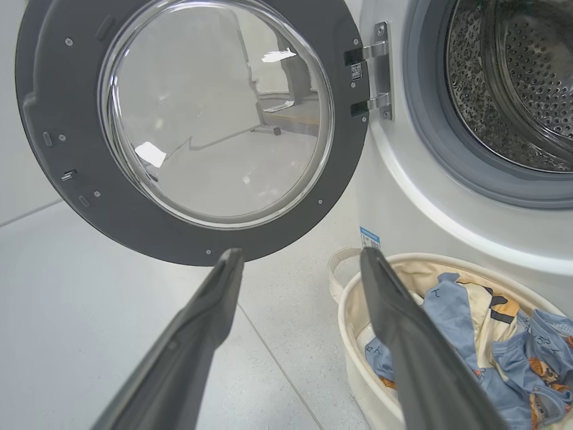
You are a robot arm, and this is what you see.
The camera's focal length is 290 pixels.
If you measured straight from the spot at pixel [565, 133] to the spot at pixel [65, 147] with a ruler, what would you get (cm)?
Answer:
88.8
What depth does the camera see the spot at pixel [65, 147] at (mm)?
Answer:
364
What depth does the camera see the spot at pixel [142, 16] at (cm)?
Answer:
33.7
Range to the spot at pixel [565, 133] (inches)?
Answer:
22.4
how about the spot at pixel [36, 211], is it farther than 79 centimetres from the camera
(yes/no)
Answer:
yes
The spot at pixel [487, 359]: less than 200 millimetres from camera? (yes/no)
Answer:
no
